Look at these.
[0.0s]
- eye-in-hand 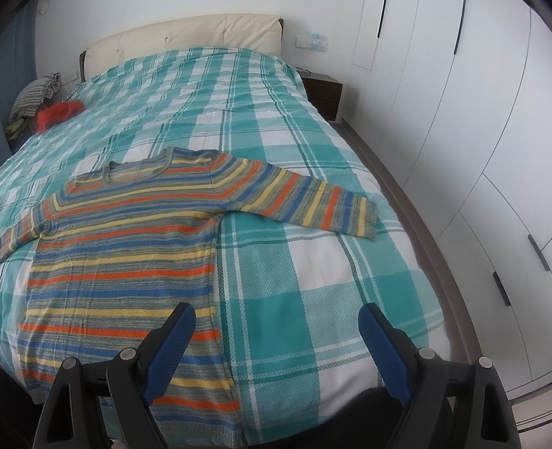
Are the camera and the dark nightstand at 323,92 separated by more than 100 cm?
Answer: yes
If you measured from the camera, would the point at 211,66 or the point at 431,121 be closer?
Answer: point at 431,121
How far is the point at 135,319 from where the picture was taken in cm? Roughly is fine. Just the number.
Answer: 22
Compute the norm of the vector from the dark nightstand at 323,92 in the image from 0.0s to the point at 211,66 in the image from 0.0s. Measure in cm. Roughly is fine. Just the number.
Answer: 81
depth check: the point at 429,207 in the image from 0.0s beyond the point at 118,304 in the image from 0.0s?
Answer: yes
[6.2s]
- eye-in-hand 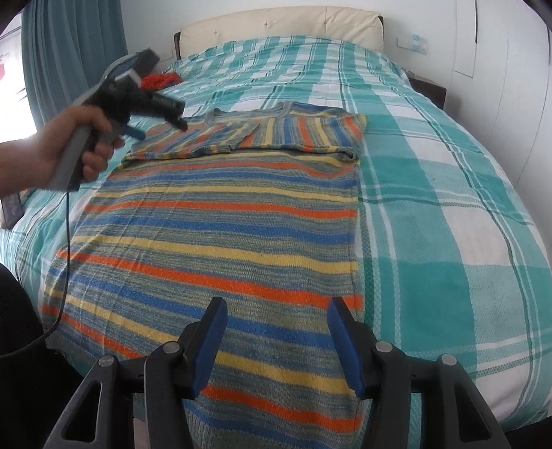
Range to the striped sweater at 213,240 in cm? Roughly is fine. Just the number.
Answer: 19
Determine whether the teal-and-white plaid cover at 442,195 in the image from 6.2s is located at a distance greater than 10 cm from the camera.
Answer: yes
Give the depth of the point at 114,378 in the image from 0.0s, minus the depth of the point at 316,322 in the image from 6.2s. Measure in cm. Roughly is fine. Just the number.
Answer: -9
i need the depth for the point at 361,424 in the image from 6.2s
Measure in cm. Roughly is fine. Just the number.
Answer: 10
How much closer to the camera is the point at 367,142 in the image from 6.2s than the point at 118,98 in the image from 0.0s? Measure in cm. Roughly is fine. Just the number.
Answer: 68
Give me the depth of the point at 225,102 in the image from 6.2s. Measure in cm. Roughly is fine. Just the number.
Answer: 51
